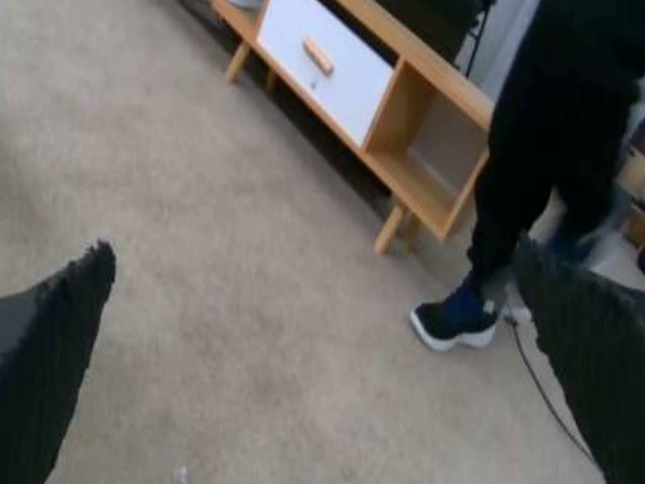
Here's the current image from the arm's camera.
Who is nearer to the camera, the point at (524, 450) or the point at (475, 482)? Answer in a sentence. Comparing the point at (524, 450) with the point at (475, 482), the nearer to the camera is the point at (475, 482).
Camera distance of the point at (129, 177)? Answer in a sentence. Along the camera's viewing axis, the point at (129, 177) is 104.9 centimeters out.
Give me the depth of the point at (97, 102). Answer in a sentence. The point at (97, 102) lies at roughly 118.1 centimeters from the camera.
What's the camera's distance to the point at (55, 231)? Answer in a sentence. The distance from the camera to the point at (55, 231) comes out to 82.7 centimeters.
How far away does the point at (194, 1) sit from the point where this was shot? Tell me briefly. The depth of the point at (194, 1) is 209.5 centimeters.
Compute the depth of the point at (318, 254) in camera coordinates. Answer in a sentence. The image puts the point at (318, 254) at a depth of 124.8 centimeters.
